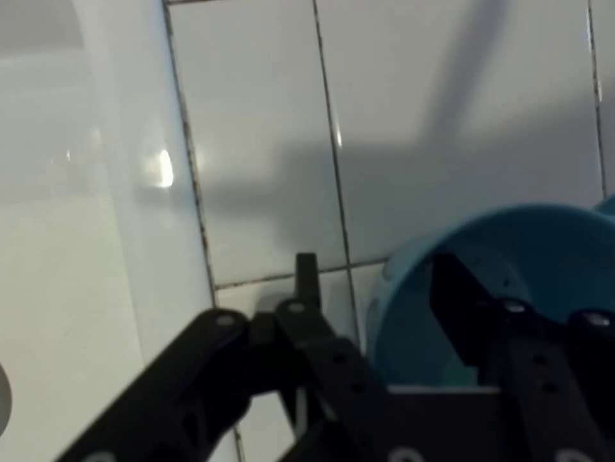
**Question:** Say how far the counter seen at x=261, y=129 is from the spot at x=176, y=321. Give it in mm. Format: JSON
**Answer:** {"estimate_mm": 85}

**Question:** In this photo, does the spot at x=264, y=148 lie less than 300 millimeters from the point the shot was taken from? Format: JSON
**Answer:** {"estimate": true}

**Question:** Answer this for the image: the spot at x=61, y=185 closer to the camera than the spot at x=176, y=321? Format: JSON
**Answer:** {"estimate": false}

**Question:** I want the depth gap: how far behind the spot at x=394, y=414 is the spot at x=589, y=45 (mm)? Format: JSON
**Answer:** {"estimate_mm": 118}

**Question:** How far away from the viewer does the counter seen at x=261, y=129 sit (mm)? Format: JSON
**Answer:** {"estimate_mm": 185}

